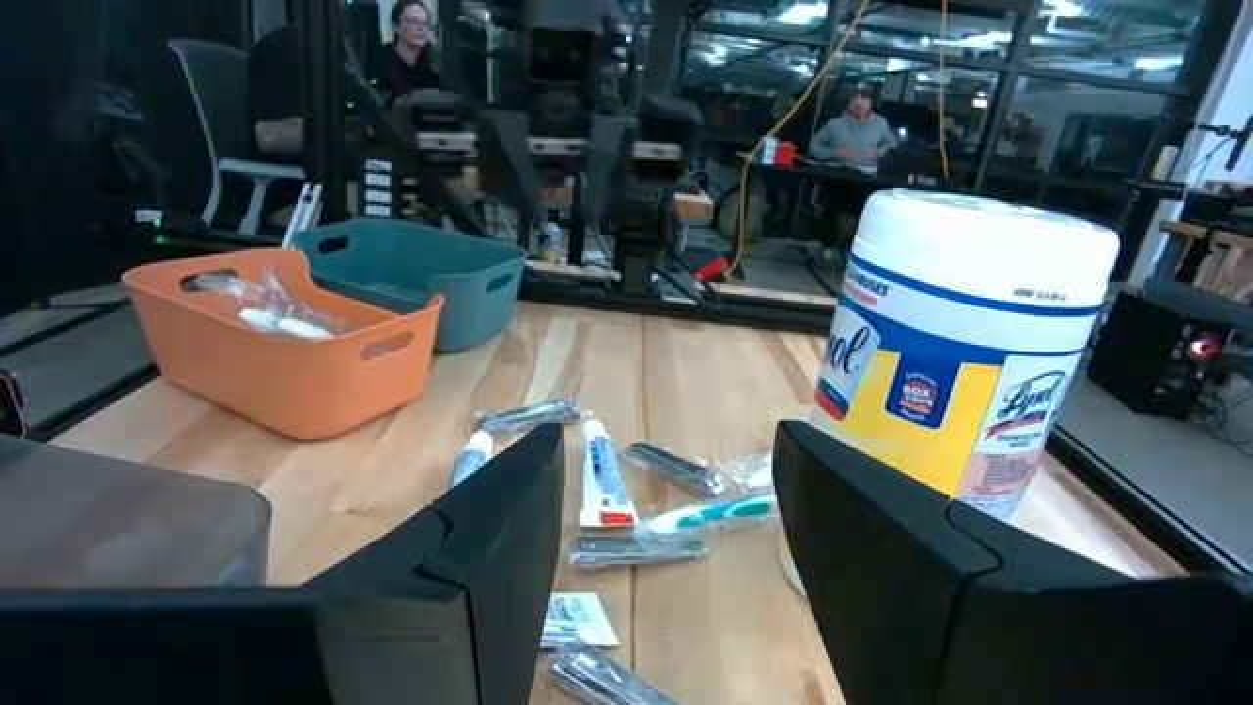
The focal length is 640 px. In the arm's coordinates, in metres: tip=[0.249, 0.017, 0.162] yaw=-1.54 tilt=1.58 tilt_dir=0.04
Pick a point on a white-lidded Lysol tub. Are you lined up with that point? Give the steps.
White-lidded Lysol tub: at (975, 277)
Where the gripper would land, going straight down: below the picture
Gap right in the picture ≈ 0.125 m
Gap up in the picture ≈ 0.144 m
Picture right, in the arm's axes = (cos(yaw), sin(yaw)) = (cos(-1.54), sin(-1.54)) = (0.031, -1.000)
Picture up, in the arm's axes = (-sin(yaw), cos(yaw)) = (1.000, 0.031)
Move = gap right * picture right + gap up * picture up = 0.125 * (0.031, -1.000) + 0.144 * (1.000, 0.031) = (0.148, -0.121) m
Target = tip + move = (0.249, 0.017) + (0.148, -0.121) = (0.397, -0.104) m
Distance to move = sqrt(0.148^2 + (-0.121)^2) = 0.191 m
Lined up (within 0.02 m)? 0.191 >= 0.02, so no
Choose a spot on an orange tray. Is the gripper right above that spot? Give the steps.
Orange tray: at (310, 388)
Where the gripper would land, going straight down: below the picture
Gap right in the picture ≈ -0.201 m
Gap up in the picture ≈ 0.271 m
Picture right, in the arm's axes = (cos(yaw), sin(yaw)) = (cos(-1.54), sin(-1.54)) = (0.031, -1.000)
Picture up, in the arm's axes = (-sin(yaw), cos(yaw)) = (1.000, 0.031)
Move = gap right * picture right + gap up * picture up = -0.201 * (0.031, -1.000) + 0.271 * (1.000, 0.031) = (0.265, 0.209) m
Target = tip + move = (0.249, 0.017) + (0.265, 0.209) = (0.514, 0.226) m
Distance to move = sqrt(0.265^2 + 0.209^2) = 0.337 m
Lined up (within 0.02 m)? 0.337 >= 0.02, so no
